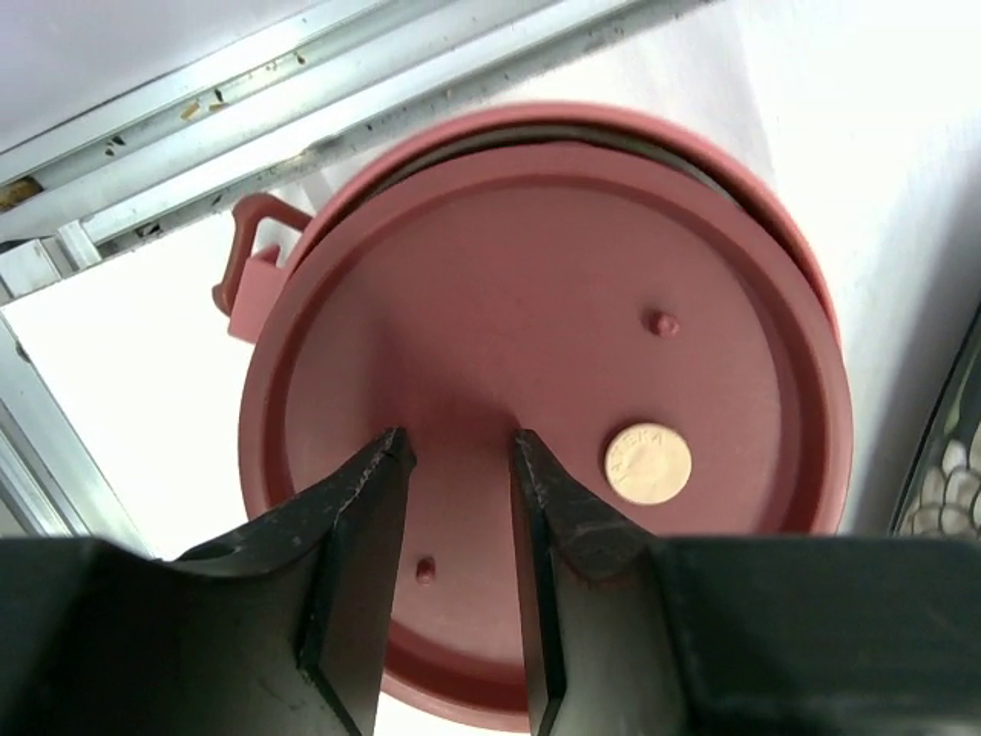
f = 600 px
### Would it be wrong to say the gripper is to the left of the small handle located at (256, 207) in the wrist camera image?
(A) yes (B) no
(A) yes

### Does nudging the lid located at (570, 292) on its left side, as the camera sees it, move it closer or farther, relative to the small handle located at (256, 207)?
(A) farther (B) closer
(A) farther

